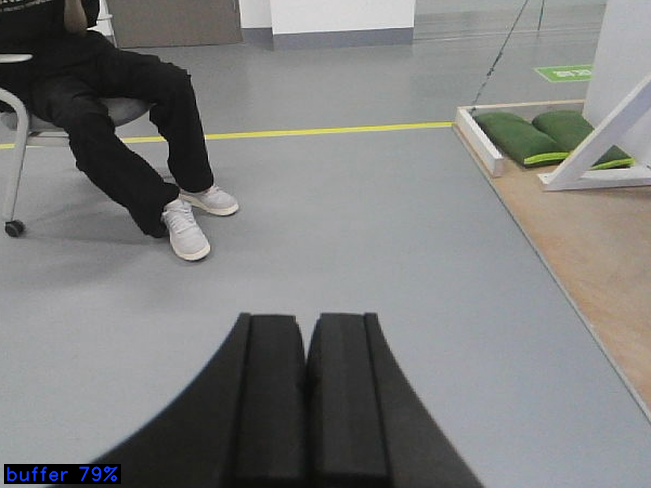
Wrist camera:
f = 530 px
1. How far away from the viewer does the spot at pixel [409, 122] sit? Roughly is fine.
Close to 2.5 metres.
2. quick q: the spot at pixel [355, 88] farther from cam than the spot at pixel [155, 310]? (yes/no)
yes
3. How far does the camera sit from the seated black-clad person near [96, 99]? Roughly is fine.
About 1.5 metres.
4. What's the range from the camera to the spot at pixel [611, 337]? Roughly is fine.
Estimated at 1.3 metres.
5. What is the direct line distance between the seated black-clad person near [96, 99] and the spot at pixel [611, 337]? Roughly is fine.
Just about 1.5 metres.
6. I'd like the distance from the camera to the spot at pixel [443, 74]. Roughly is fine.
About 3.0 metres.
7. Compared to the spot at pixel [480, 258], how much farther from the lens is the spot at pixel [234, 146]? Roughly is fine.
Roughly 0.7 metres.
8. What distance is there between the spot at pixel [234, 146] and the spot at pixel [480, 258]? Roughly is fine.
It's about 1.2 metres.
